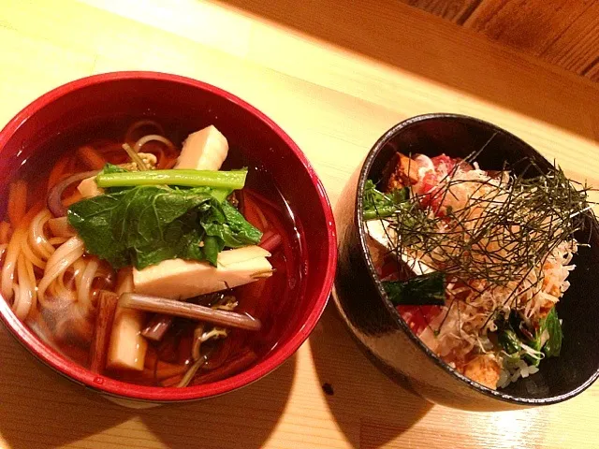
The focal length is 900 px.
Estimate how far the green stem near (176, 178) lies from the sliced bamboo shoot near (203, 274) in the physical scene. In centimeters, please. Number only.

3.9

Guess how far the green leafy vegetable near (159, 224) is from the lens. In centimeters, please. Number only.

32.9

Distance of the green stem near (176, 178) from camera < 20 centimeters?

Nope

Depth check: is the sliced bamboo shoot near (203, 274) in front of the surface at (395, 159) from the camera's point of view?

Yep

